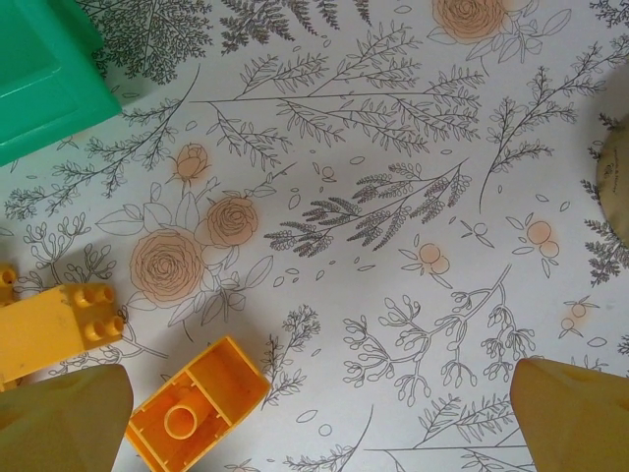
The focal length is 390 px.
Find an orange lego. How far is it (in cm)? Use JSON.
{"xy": [69, 320], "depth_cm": 16.7}
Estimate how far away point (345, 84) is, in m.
0.208
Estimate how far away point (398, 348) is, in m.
0.193
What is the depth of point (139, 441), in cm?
16.2
